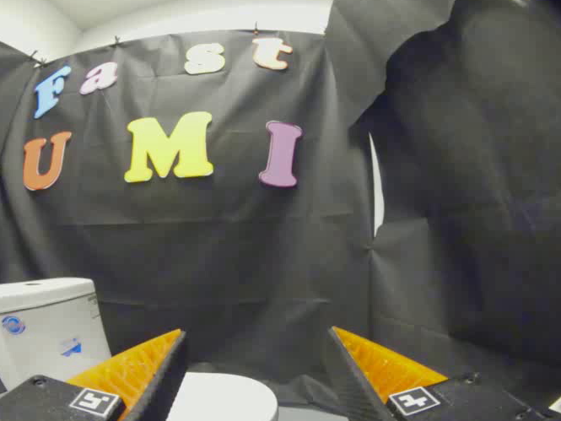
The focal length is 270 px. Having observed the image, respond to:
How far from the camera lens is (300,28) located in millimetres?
1198

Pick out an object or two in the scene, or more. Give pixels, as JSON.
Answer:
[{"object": "tank", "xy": [37, 325]}]

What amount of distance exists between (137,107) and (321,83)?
85.9 centimetres

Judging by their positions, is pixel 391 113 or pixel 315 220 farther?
pixel 315 220

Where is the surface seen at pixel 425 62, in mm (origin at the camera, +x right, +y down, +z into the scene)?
(427, -497, 580)

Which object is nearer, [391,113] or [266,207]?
[391,113]

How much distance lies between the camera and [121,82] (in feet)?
3.361

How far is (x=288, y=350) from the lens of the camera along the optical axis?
40.32 inches

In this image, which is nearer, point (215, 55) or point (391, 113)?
point (391, 113)

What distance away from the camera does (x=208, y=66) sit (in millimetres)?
1109

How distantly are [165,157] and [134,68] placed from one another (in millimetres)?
642

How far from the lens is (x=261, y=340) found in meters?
1.041

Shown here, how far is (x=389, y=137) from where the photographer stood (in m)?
0.848

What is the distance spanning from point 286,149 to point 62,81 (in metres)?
1.384

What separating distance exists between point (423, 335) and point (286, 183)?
0.790 metres

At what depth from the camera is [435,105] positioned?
600mm

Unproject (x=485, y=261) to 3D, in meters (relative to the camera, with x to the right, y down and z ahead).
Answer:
(0.473, 0.120, 0.477)

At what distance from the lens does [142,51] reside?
1068 mm
